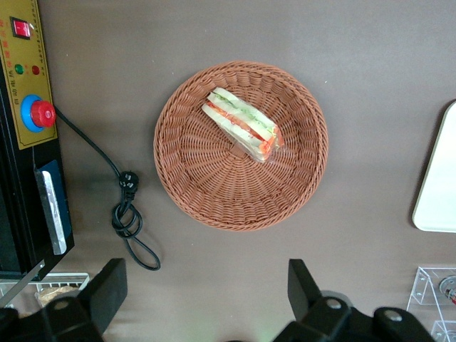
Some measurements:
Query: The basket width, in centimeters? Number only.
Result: 29.3
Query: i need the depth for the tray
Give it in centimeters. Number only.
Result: 53.8
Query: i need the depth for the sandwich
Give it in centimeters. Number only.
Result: 40.2
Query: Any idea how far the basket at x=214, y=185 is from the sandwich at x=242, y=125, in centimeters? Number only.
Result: 16.3
